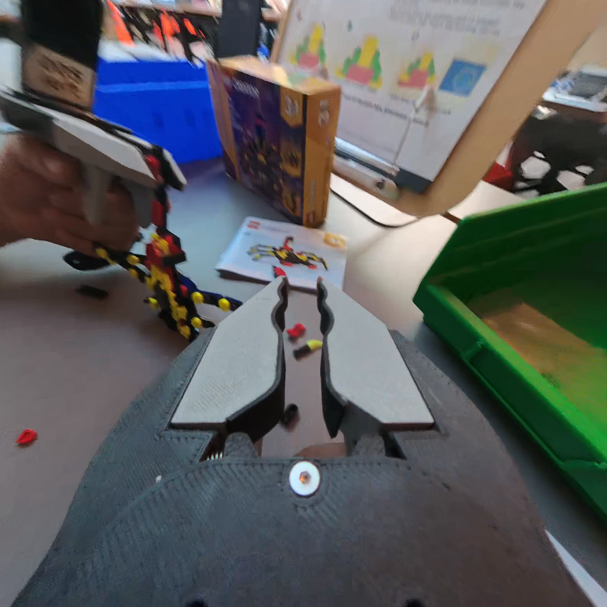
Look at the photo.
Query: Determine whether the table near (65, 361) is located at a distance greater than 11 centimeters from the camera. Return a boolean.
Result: true
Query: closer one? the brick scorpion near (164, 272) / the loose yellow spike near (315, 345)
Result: brick scorpion
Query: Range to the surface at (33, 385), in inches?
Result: 7.3
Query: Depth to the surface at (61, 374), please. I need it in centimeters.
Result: 19.1
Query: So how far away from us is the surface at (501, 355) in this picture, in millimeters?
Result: 164
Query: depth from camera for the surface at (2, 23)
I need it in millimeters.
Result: 1853
